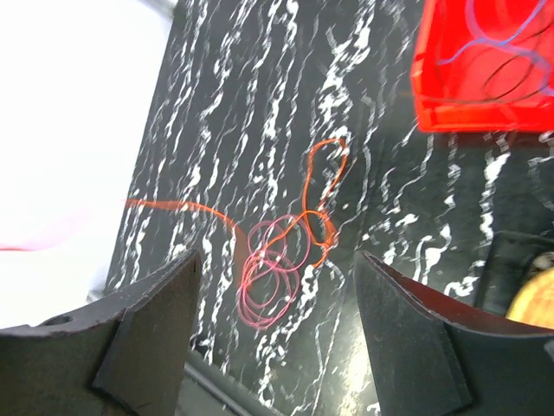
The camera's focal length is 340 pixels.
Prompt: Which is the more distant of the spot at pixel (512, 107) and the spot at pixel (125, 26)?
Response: The spot at pixel (125, 26)

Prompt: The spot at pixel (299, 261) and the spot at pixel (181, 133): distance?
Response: Around 39.5 centimetres

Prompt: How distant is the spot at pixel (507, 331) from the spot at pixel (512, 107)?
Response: Around 31.3 centimetres

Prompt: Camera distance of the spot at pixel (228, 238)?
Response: Around 55.9 centimetres

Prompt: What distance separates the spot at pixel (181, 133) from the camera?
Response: Around 69.3 centimetres

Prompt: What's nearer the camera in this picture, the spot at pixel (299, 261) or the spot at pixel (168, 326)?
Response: The spot at pixel (168, 326)

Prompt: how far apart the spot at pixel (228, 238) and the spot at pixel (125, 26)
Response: Around 58.4 centimetres

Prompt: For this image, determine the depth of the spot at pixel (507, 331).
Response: Around 6.0 centimetres

